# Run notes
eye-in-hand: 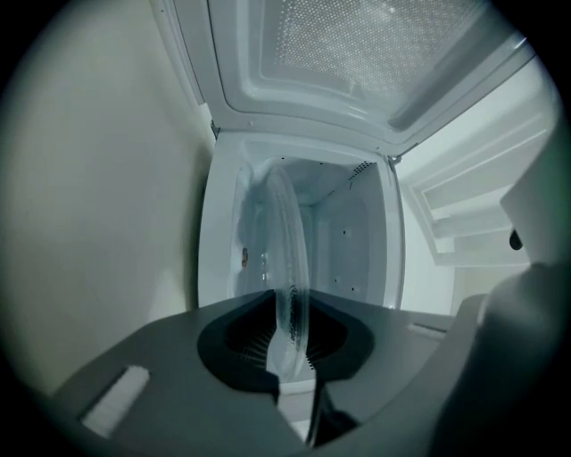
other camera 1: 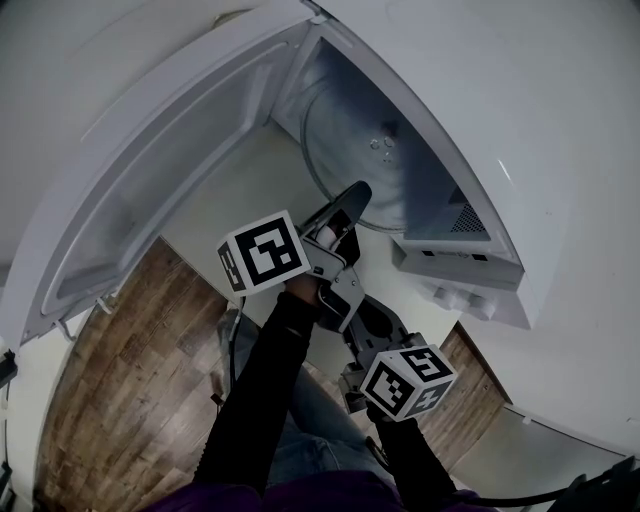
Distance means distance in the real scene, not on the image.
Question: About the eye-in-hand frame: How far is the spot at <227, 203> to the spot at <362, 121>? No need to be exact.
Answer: 0.15 meters

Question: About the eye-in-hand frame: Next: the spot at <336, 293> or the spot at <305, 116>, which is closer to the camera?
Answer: the spot at <305, 116>

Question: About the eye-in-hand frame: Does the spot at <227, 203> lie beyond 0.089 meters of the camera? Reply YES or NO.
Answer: YES

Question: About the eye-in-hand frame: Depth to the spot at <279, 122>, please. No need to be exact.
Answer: 0.11 meters

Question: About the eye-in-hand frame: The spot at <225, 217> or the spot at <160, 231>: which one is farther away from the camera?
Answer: the spot at <225, 217>

